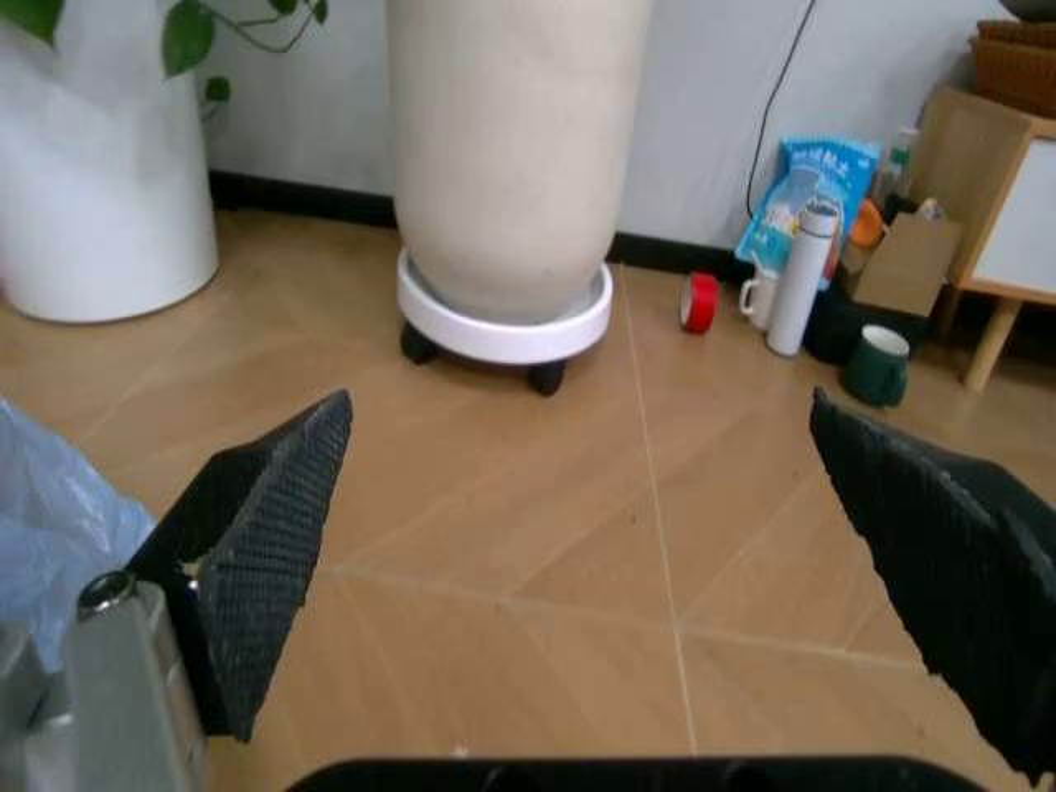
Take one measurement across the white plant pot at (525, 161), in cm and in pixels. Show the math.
Actual span: about 35.4 cm
Edge pixels: (395, 161), (626, 161)
Span in pixels = 626 - 395 = 231 px
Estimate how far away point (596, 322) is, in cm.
91.8
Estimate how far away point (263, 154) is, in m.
1.30
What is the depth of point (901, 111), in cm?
115.3
